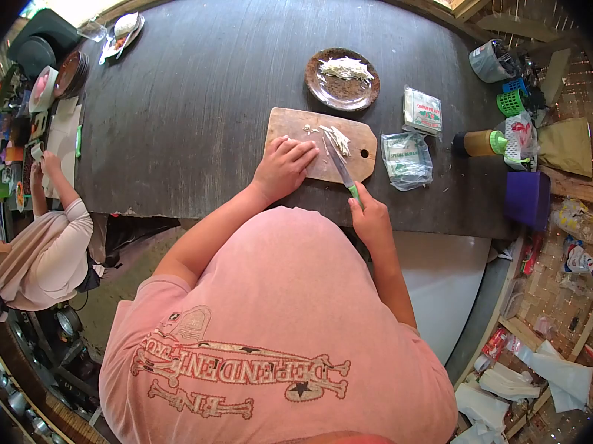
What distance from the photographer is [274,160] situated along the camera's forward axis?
480 millimetres

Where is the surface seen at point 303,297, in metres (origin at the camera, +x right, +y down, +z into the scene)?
(0.009, 0.093, 0.267)

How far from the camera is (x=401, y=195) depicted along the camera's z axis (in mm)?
567

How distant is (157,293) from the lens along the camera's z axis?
0.291 metres

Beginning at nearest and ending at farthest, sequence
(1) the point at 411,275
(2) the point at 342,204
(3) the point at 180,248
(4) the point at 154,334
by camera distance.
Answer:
(4) the point at 154,334 < (3) the point at 180,248 < (2) the point at 342,204 < (1) the point at 411,275

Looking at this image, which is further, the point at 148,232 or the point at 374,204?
the point at 148,232

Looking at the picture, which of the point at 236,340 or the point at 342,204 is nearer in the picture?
the point at 236,340

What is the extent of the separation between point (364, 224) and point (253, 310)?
29.6cm

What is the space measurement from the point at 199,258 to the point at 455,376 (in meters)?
1.305

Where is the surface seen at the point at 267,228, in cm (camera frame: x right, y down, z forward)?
(-5.0, 1.0, 38.2)

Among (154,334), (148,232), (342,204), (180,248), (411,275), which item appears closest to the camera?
(154,334)

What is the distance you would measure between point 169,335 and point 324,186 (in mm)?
469

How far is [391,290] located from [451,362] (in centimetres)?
95.2

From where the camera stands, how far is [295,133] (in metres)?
0.514

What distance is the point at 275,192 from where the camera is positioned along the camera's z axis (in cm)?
50.0

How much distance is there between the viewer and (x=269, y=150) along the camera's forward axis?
49.0 cm

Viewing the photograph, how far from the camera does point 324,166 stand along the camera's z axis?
0.530 metres

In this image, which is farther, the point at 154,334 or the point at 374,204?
the point at 374,204

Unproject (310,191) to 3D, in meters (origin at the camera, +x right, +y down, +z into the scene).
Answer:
(0.033, -0.075, 0.553)

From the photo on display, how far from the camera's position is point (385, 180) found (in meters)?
0.553

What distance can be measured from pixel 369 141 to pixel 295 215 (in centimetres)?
28.1

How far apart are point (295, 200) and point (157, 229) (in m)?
0.887

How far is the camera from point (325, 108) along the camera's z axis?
52.0cm
